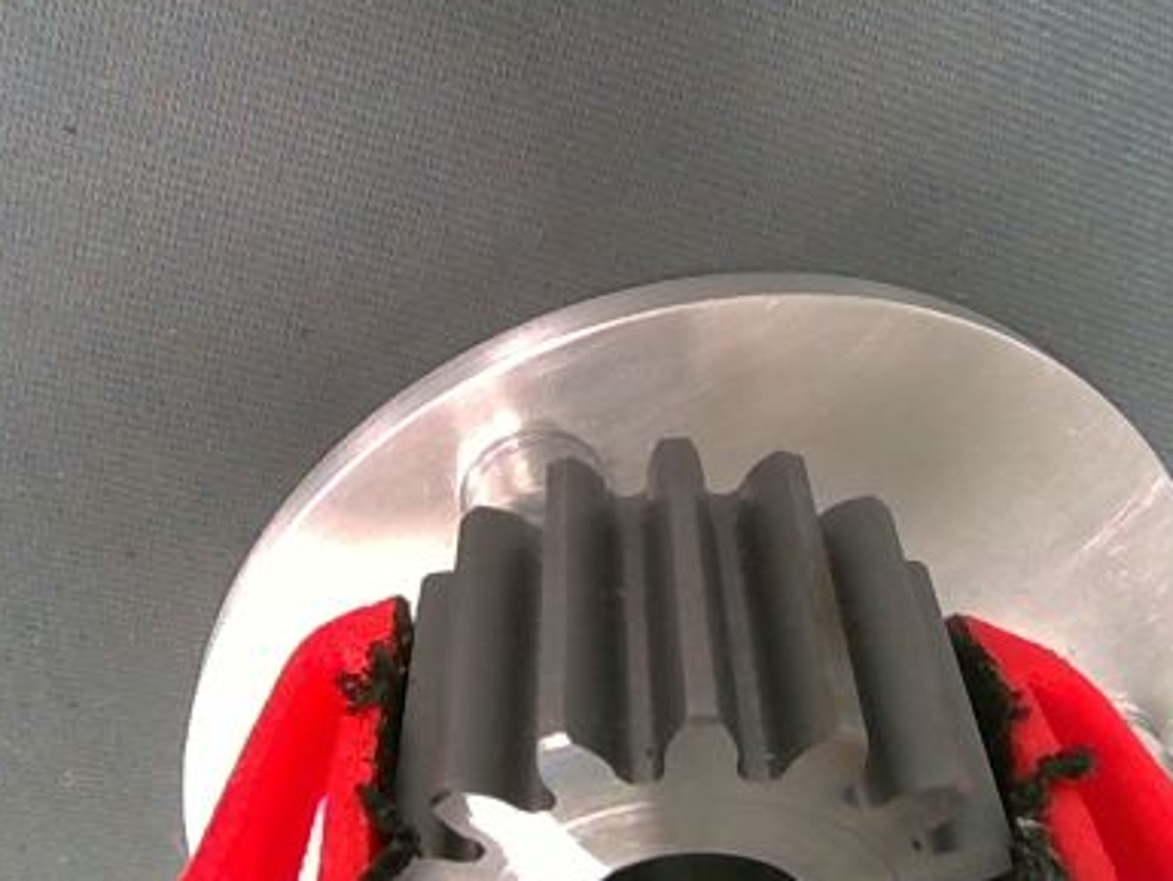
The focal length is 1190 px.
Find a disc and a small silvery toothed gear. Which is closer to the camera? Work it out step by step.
Disc: at (1040, 507), depth ≈ 14.6 cm
Small silvery toothed gear: at (702, 803), depth ≈ 7.5 cm
Compare the depths: 7.5 < 14.6
Closer: small silvery toothed gear
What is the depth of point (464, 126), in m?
0.122
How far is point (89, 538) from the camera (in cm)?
13.4
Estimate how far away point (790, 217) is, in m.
0.132
